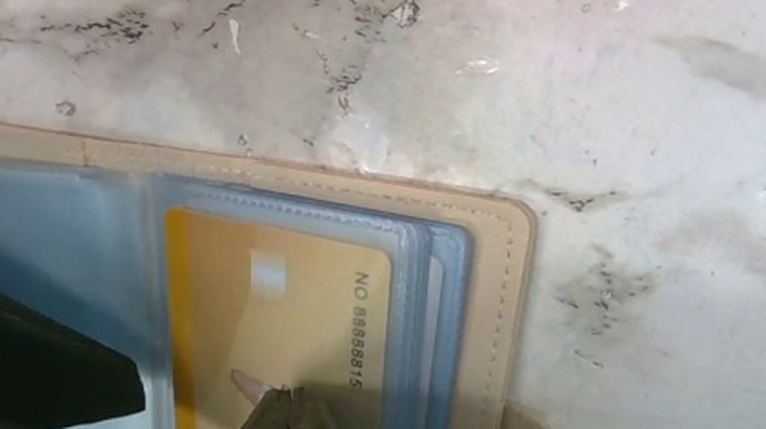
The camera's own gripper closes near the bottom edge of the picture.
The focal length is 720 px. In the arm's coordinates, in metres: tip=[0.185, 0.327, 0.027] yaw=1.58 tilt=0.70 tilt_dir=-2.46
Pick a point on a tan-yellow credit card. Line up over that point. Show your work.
Tan-yellow credit card: pixel (284, 311)
Where the gripper would land: (327, 381)
Error right in the picture ≈ -0.004 m
Error up in the picture ≈ 0.019 m
Picture right, in the arm's axes = (cos(yaw), sin(yaw)) = (cos(1.58), sin(1.58)) = (-0.009, 1.000)
Picture up, in the arm's axes = (-sin(yaw), cos(yaw)) = (-1.000, -0.009)
Move = error right × picture right + error up × picture up = -0.004 × (-0.009, 1.000) + 0.019 × (-1.000, -0.009) = (-0.019, -0.004) m
New position = tip + move = (0.185, 0.327) + (-0.019, -0.004) = (0.166, 0.323) m
Distance to move = √((-0.019)² + (-0.004)²) = 0.019 m
Already lined up (within 0.02 m)? 0.019 < 0.02, so yes
